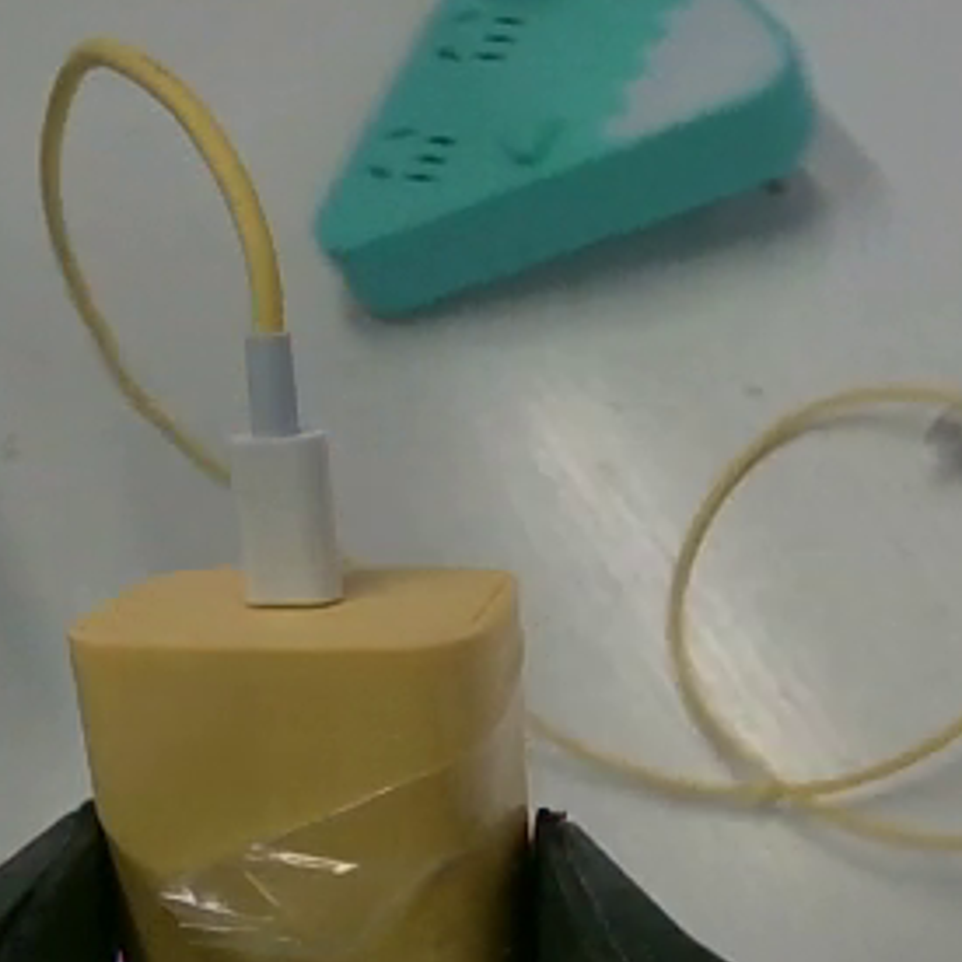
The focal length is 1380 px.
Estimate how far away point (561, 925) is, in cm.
11.6
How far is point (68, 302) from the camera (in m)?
0.443
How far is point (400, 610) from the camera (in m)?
0.132
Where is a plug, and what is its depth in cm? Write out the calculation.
Position in the image: (306, 792)
Edge pixels: (96, 809), (526, 809)
Size in the image = 526 - 96 = 430 px
Physical size: about 4.1 cm
Distance from the camera = focal length * physical size / size in the image = 1380 * 4.1 / 430 = 13.2 cm
